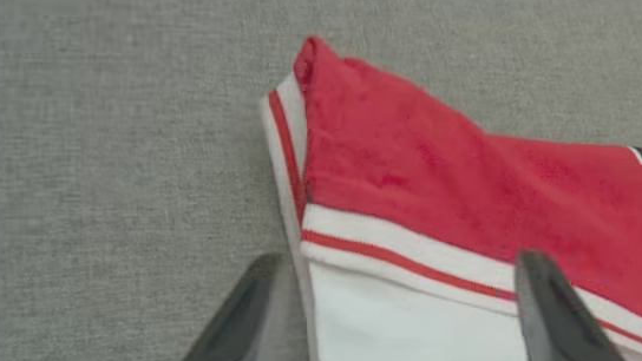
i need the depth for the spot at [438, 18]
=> It's roughly 253 millimeters from the lens.
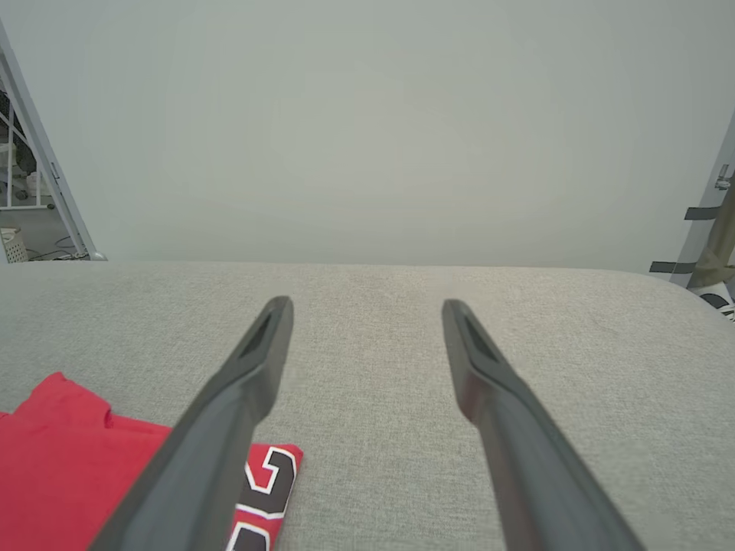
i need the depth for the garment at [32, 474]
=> It's roughly 223 millimeters from the lens.
